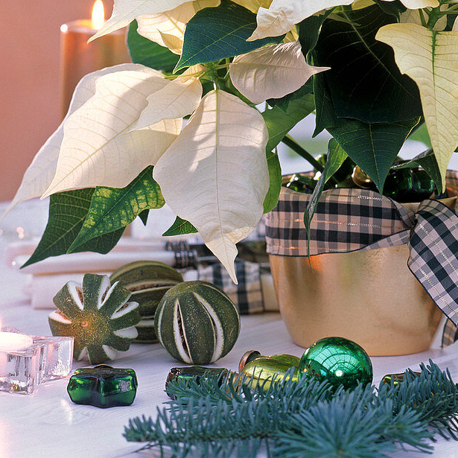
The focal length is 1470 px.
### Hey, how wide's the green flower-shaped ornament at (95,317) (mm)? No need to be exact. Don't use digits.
sixty-two millimetres

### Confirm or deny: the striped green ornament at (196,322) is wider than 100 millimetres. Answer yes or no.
no

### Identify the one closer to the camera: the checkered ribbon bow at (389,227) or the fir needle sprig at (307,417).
the fir needle sprig

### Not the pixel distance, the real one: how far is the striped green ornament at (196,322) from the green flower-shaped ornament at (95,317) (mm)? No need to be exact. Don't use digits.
seventy-three millimetres

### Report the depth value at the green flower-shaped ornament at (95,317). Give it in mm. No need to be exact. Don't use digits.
one thousand twenty-six millimetres

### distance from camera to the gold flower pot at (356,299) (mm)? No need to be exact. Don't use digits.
one thousand thirty-two millimetres

